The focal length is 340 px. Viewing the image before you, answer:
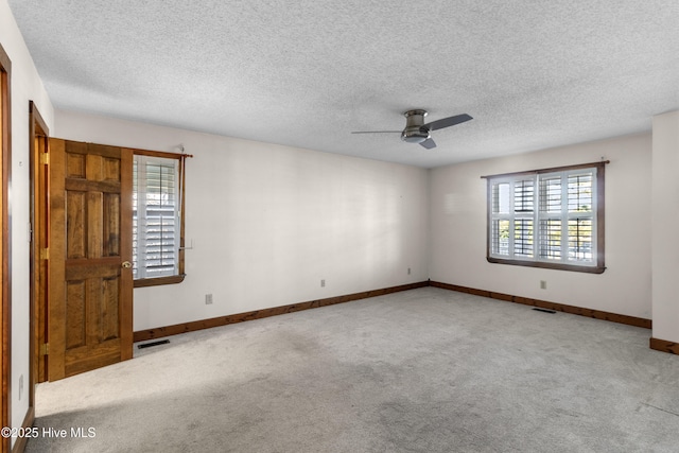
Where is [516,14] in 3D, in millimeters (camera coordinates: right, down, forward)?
(993, -1193, 1911)

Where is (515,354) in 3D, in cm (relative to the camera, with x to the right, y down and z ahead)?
(183, 134, 354)

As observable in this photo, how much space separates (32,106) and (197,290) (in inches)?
102

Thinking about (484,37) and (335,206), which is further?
(335,206)

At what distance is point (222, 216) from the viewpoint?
4.59 m

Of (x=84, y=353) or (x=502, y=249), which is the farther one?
(x=502, y=249)

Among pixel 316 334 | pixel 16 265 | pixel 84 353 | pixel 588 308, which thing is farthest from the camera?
pixel 588 308

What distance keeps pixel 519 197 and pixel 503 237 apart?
2.43 ft

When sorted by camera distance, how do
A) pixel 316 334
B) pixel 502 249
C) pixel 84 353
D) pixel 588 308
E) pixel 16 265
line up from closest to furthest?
pixel 16 265 < pixel 84 353 < pixel 316 334 < pixel 588 308 < pixel 502 249

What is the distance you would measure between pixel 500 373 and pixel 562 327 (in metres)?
2.01

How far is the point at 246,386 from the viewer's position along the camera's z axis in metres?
2.85

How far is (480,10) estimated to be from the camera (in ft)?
6.15

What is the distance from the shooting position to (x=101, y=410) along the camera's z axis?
2.51 metres

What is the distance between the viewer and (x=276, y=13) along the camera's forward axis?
1918mm

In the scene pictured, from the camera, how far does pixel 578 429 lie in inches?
89.3

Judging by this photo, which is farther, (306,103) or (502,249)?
(502,249)

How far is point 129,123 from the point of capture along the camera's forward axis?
396 centimetres

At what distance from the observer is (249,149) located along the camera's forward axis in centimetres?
484

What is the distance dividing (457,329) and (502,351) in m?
0.78

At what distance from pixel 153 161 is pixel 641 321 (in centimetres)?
657

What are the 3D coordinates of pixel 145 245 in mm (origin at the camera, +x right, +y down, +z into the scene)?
(-2294, 226, 4027)

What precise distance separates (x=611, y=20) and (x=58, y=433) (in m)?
4.28

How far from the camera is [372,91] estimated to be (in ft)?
10.0
